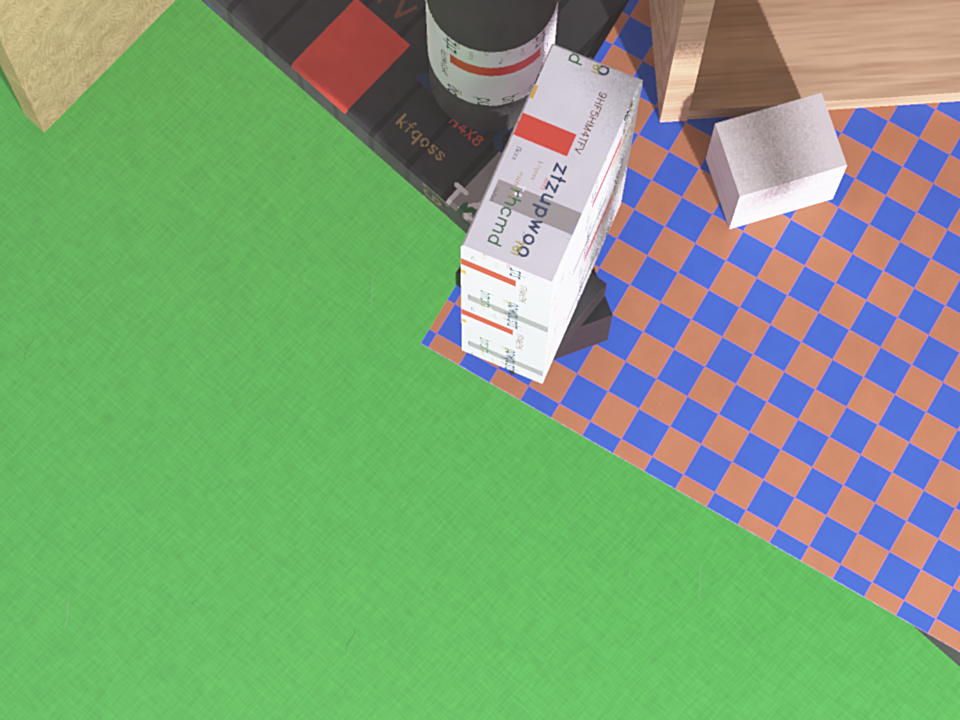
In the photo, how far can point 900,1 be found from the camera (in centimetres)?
137.7

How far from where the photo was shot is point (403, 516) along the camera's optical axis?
2.07m

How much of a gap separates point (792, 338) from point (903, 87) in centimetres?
13.4

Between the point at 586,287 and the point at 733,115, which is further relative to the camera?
the point at 733,115

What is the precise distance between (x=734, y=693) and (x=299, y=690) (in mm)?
314

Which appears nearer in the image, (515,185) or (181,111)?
(515,185)

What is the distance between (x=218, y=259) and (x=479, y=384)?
8.56 inches

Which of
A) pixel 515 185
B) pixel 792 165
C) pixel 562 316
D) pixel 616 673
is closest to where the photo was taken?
pixel 515 185

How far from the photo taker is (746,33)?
4.504 feet

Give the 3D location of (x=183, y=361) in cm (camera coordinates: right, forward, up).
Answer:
(-22.0, 209.8, -0.1)

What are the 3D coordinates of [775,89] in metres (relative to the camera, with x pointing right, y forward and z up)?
(0.143, 1.366, 0.131)

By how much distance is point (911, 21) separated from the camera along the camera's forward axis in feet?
4.51

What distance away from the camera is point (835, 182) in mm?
1339

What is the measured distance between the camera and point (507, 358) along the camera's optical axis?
4.111 ft

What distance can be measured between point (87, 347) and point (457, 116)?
31.13 inches

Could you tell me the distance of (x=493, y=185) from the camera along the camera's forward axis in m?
1.11

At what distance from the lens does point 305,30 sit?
1.39 meters
